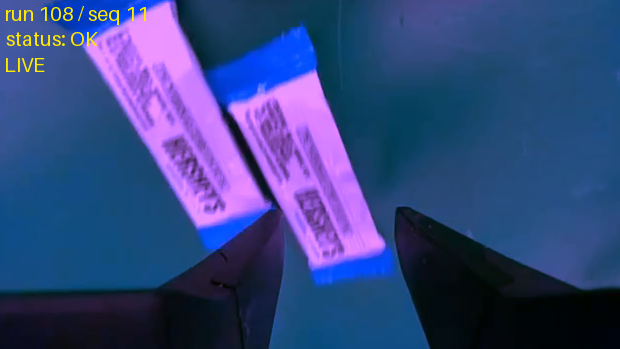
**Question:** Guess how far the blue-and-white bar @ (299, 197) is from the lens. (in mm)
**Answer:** About 115 mm.

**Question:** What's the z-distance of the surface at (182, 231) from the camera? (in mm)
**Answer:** About 133 mm.

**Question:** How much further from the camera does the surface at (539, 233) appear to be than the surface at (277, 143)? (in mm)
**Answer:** About 22 mm.

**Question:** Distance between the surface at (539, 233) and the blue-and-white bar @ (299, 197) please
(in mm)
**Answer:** About 96 mm.

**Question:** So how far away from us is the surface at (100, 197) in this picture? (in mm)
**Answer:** About 127 mm.

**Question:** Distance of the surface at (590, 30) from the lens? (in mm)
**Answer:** About 94 mm.

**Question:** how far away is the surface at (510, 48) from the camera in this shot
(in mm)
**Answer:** About 97 mm.

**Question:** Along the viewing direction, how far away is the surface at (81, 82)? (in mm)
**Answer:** About 107 mm.

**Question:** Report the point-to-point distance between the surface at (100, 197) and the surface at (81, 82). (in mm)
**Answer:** About 46 mm.

